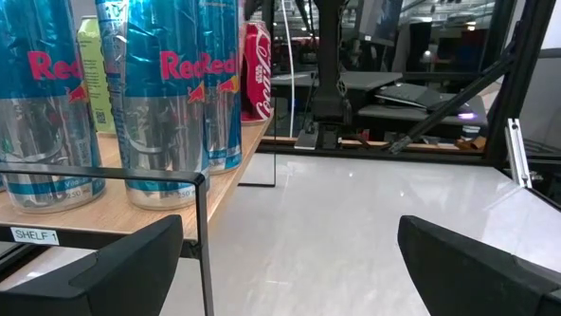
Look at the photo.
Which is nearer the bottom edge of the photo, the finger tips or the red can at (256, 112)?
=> the finger tips
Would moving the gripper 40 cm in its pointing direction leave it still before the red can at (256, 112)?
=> no
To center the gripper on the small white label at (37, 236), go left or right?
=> left
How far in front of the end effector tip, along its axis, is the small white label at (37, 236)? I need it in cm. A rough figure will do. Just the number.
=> 4
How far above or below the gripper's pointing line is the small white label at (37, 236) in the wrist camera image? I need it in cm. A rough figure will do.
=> down by 3
